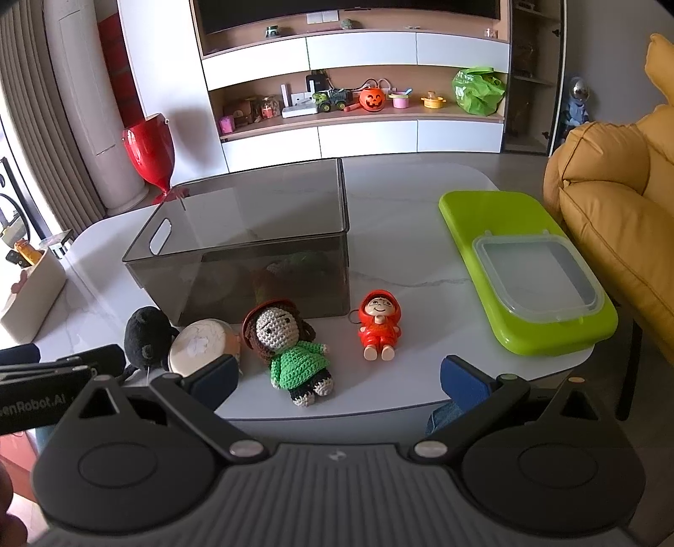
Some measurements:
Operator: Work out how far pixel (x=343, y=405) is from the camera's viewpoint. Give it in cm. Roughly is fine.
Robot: Depth: 33 centimetres.
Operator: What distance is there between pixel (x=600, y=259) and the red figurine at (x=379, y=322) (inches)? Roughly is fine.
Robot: Straight line: 20 inches.
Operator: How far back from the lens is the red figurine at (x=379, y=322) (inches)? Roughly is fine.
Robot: 14 inches from the camera.
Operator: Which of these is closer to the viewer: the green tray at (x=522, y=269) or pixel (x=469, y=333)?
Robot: That would be pixel (x=469, y=333).
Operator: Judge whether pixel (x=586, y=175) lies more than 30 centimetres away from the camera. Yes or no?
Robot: Yes
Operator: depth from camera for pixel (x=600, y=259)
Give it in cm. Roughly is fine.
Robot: Roughly 47 centimetres.
